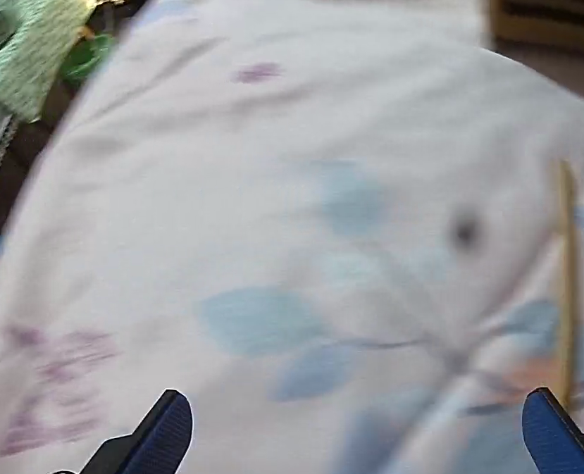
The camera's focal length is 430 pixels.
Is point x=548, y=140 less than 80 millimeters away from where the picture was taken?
No.
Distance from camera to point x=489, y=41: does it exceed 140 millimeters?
Yes.
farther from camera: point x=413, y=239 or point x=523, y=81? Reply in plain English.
Point x=523, y=81 is deeper.
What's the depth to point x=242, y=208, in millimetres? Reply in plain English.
189 millimeters, roughly.
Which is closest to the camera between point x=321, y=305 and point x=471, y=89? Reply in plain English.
That would be point x=321, y=305.
